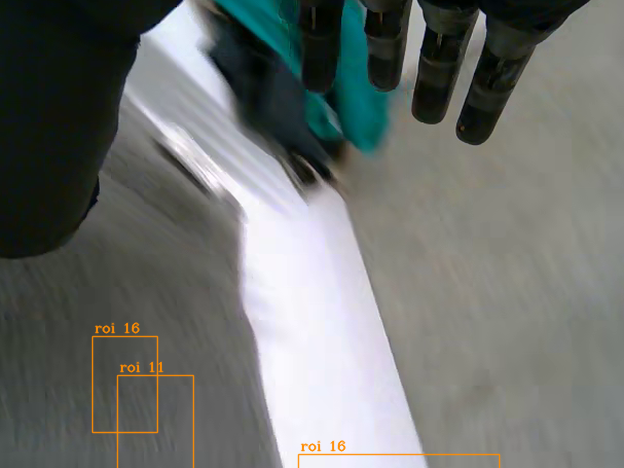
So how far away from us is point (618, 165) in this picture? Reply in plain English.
Point (618, 165) has a depth from the camera of 23.2 inches.
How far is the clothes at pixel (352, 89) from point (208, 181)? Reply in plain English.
The distance of the clothes at pixel (352, 89) from point (208, 181) is about 13.3 inches.
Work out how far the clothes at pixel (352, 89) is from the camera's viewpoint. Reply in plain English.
By my estimate, the clothes at pixel (352, 89) are 23.3 inches from the camera.
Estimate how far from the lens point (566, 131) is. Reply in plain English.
Measured from the camera, point (566, 131) is 25.4 inches away.
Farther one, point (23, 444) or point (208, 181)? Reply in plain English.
Of point (23, 444) and point (208, 181), the more remote from the camera is point (208, 181).
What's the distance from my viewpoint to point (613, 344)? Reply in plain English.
By my estimate, point (613, 344) is 20.1 inches from the camera.
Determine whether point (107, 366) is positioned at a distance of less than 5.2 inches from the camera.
no
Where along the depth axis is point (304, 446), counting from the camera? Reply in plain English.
Along the camera's viewing axis, point (304, 446) is 11.5 inches out.
